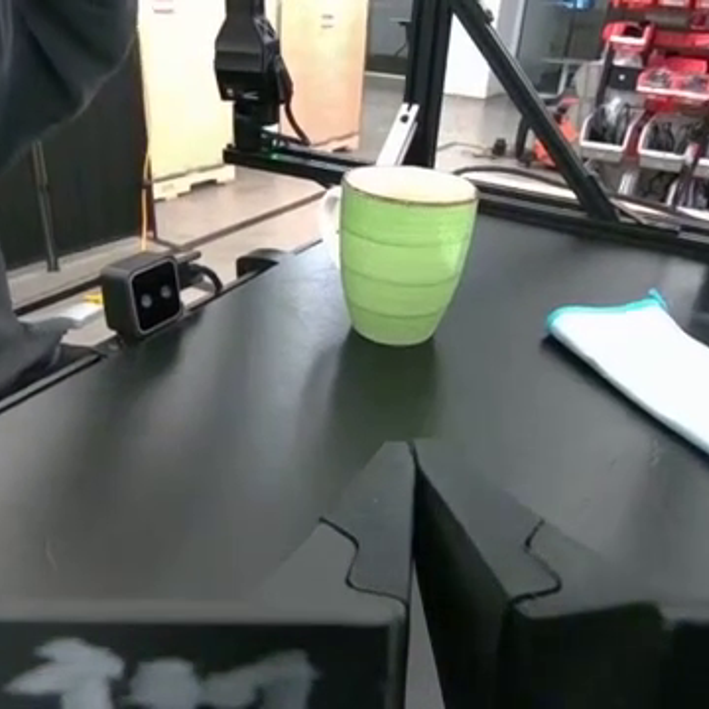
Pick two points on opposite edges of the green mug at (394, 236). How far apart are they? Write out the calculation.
Actual span ≈ 12.1 cm
Edges: (379, 341), (405, 166)
Span in the image = √((405 - 379)² + (341 - 166)²) = 177 px
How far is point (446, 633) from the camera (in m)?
0.079
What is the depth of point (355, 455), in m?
0.339
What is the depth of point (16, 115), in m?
0.464
